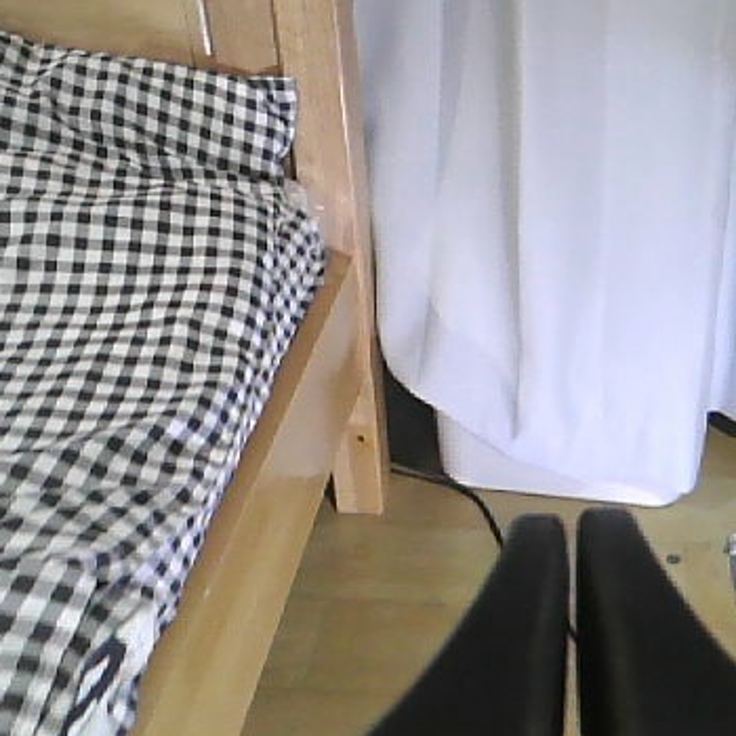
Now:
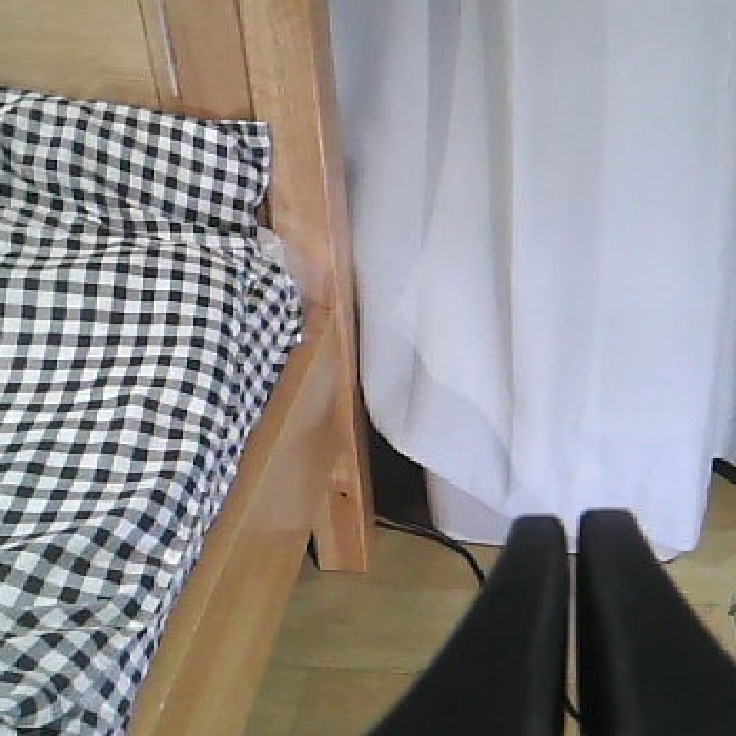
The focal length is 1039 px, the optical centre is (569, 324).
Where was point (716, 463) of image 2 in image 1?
[711, 416]
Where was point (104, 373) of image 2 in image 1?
[151, 297]
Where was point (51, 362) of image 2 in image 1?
[102, 288]
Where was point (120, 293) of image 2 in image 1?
[164, 228]
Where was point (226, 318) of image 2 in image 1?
[260, 252]
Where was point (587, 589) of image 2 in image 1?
on the gripper
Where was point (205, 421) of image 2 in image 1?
[243, 342]
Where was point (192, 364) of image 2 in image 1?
[230, 291]
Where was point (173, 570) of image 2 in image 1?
[218, 469]
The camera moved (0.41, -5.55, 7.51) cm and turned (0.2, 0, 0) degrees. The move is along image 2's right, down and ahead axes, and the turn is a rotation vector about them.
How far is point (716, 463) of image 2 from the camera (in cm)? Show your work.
Match in image 1: (711, 416)
Lens distortion: small
With the camera's turn undone = (711, 416) rotated by (-0.2, 0, 0) degrees = (711, 420)
Disparity in y = 420 − 463 = -43 px
Pixels from centre = 420 − 324 = 96 px
Depth = (focal length × move down − pixels from centre × move ahead) ÷ disparity = (1039 × (-5.55) − 96 × 7.51) ÷ (-43) = (-5766.45 − 720.96) ÷ (-43) = -6487.41 ÷ (-43) = 150.9 cm
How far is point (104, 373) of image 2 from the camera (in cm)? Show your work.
Match in image 1: (151, 297)
Lens distortion: small
With the camera's turn undone = (151, 297) rotated by (-0.2, 0, 0) degrees = (151, 301)
Disparity in y = 301 − 373 = -72 px
Pixels from centre = 301 − 324 = -23 px
Depth = (focal length × move down − pixels from centre × move ahead) ÷ disparity = (1039 × (-5.55) − (-23) × 7.51) ÷ (-72) = (-5766.45 − (-172.73)) ÷ (-72) = -5593.72 ÷ (-72) = 77.7 cm
